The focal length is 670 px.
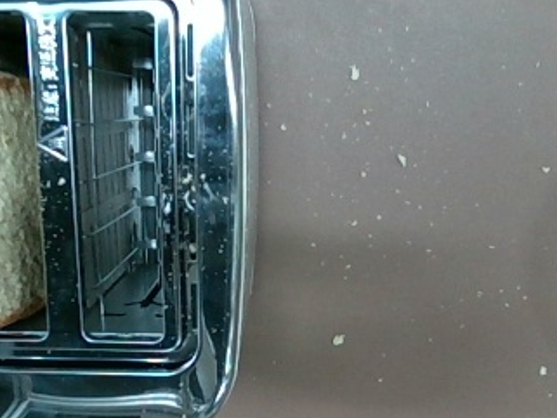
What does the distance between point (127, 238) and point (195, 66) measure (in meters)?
0.107

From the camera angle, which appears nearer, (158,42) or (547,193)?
(158,42)

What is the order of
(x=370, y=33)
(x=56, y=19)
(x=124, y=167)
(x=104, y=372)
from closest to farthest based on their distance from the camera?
(x=56, y=19) < (x=104, y=372) < (x=124, y=167) < (x=370, y=33)

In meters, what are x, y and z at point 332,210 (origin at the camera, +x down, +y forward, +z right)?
(0.002, 0.465, 0.037)

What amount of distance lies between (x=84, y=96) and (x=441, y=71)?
0.833ft

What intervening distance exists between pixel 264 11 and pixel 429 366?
271mm

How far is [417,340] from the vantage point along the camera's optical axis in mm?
479

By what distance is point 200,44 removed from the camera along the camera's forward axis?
0.271 meters

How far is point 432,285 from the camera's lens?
473 mm

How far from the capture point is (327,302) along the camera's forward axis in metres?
0.475

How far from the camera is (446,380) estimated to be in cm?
48.4

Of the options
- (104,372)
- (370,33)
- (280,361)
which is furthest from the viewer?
(280,361)

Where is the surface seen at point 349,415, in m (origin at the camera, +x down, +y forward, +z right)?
(0.153, 0.488, 0.052)

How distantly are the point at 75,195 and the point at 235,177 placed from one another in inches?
2.64

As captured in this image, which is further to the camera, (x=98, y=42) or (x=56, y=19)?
(x=98, y=42)

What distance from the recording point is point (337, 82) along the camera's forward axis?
1.484ft

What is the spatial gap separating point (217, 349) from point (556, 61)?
0.305m

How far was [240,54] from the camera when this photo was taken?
0.920 ft

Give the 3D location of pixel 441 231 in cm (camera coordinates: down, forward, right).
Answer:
(1.6, 46.7, 11.2)

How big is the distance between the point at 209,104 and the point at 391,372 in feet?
0.934

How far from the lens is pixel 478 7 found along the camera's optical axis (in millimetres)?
446

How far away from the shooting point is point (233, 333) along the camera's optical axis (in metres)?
0.295
